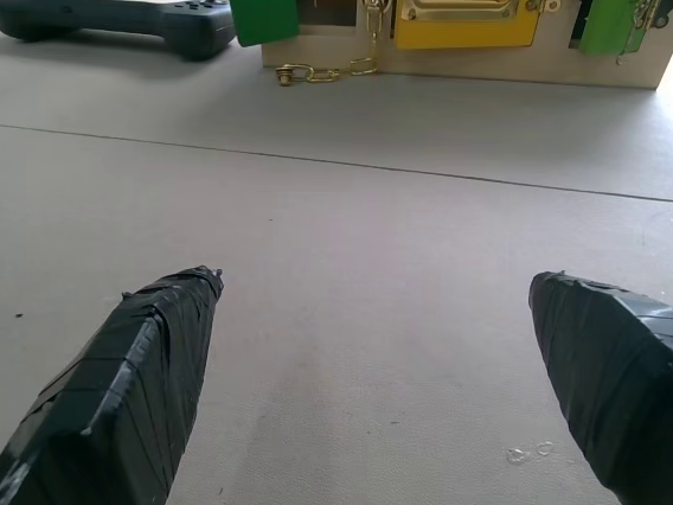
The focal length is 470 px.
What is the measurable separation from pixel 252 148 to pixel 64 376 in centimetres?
19.9

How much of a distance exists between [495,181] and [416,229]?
0.06 m

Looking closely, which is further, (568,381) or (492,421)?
(492,421)

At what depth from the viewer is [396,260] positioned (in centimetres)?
17.7

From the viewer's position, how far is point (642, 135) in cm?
27.5

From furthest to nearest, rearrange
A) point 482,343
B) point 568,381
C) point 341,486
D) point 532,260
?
1. point 532,260
2. point 482,343
3. point 341,486
4. point 568,381

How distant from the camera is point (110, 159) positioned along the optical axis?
234mm

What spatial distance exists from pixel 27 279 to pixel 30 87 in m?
0.23

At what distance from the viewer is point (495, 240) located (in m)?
0.19

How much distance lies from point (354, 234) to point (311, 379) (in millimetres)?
72

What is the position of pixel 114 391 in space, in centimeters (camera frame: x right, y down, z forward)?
(-2.8, 1.7, 5.7)

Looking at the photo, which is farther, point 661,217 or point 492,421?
point 661,217

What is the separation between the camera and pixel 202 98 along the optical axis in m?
0.30

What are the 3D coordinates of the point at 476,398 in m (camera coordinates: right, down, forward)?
(0.039, 0.040, 0.130)

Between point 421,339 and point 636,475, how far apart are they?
0.267ft

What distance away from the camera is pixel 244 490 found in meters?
0.11

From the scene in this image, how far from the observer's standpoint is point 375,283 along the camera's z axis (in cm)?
16.7

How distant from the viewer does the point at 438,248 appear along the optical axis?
18.3 cm

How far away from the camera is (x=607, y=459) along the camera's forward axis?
0.239 ft

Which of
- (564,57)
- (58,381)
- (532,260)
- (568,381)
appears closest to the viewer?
(58,381)

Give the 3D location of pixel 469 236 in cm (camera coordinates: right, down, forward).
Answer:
(5.4, -0.7, 19.0)

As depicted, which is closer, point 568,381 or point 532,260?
point 568,381
